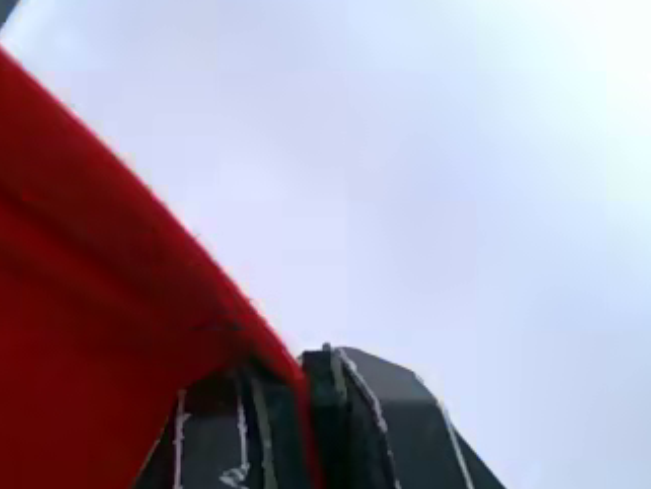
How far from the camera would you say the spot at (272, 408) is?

That's 7.9cm.

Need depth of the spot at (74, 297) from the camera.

Depth: 8.8cm.

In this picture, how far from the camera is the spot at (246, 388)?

It's roughly 8.1cm from the lens.

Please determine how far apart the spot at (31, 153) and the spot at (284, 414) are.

3.6cm or so.

